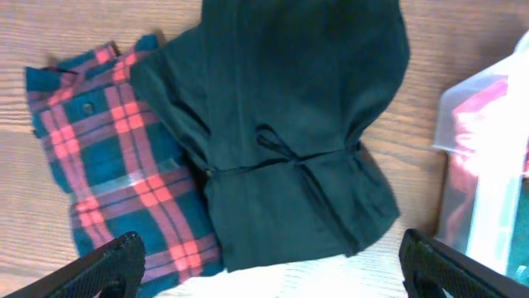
**Given the gripper's current pointing direction, how far ahead of the fingertips is the green garment @ (267, 87)?
Options: 29.0 cm | 19.4 cm | 43.4 cm | 13.0 cm**
19.4 cm

**In gripper terms, how much left/right and up/down until the tool tip points at the green garment @ (267, 87)?**
Right: 0.1 cm, then up: 1.1 cm

